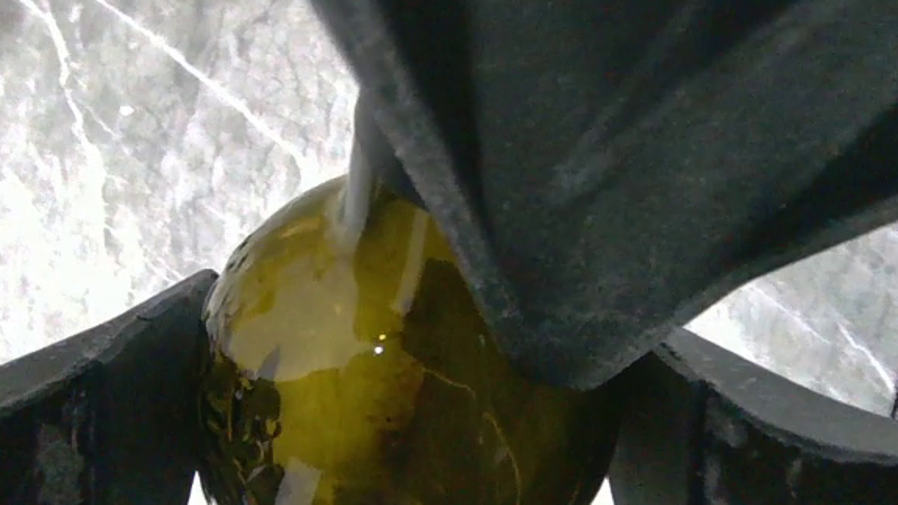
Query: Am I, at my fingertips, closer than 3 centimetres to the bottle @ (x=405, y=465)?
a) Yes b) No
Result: b
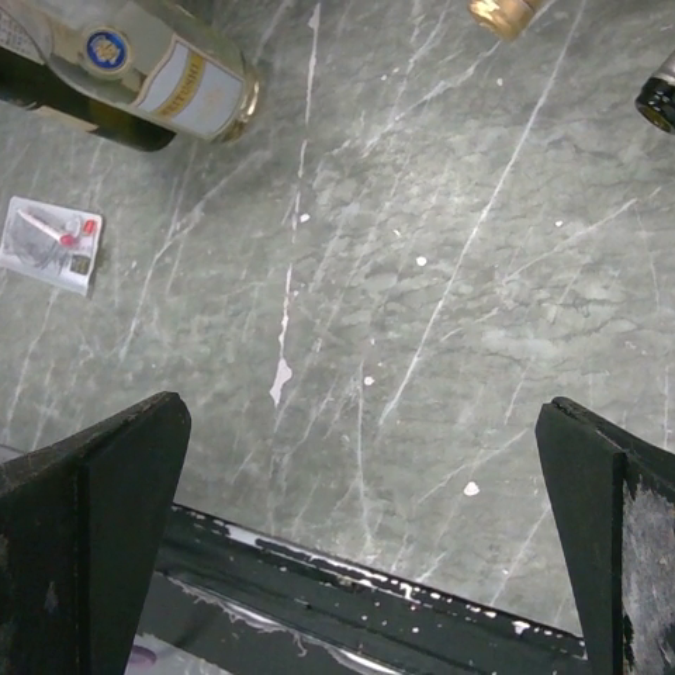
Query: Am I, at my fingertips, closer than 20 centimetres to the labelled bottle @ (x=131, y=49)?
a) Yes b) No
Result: b
